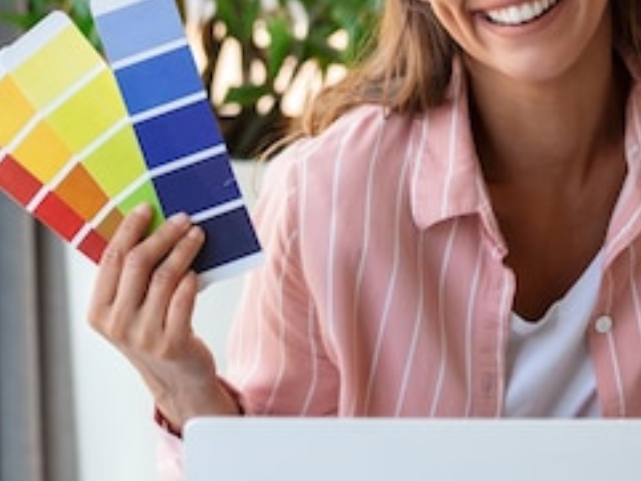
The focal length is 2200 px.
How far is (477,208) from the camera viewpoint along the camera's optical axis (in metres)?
1.81

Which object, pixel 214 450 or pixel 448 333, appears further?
pixel 448 333

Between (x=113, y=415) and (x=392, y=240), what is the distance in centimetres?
140

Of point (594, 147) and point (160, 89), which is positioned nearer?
point (160, 89)

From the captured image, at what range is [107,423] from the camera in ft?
10.4

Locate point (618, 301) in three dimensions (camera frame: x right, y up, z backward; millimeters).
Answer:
(248, -51, -1817)

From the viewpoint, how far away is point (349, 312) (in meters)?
1.83

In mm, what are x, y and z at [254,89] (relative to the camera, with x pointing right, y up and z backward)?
(-89, 204, -2973)

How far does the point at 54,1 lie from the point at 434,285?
4.49 ft

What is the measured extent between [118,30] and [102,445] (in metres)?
1.90

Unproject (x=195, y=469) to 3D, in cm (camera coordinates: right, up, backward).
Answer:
(-7, -13, -123)

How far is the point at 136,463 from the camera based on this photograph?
314 cm

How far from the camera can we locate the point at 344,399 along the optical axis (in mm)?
1835

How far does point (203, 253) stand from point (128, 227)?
5 centimetres

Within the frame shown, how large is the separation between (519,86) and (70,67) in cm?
61

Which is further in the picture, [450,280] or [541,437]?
[450,280]

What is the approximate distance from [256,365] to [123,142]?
47 cm

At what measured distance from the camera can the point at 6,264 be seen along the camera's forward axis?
3.29m

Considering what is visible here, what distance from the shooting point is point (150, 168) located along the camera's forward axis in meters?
1.44

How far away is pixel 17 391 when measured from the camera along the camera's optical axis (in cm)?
330

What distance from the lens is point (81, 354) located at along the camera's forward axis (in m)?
3.21
